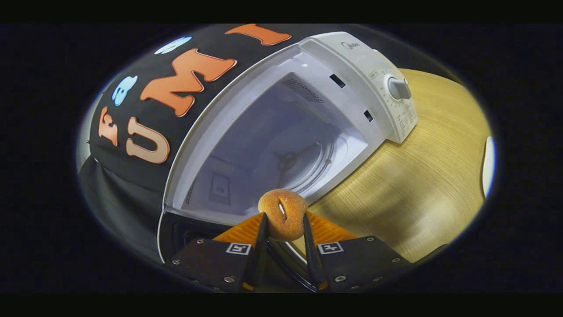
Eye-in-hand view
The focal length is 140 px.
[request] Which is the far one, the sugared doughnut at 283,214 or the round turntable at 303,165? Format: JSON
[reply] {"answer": "round turntable"}
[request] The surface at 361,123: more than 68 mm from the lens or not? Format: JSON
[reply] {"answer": true}
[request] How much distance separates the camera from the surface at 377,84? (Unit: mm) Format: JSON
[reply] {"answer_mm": 106}
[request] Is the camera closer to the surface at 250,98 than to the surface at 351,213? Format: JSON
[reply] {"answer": true}
